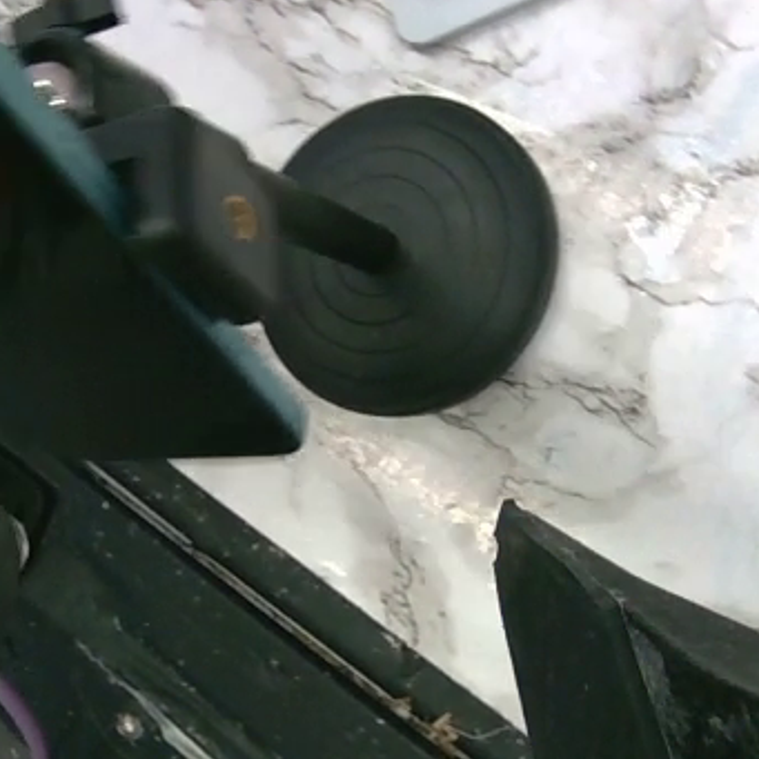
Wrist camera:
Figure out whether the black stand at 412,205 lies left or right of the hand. right
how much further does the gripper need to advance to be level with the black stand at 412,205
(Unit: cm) 16.3
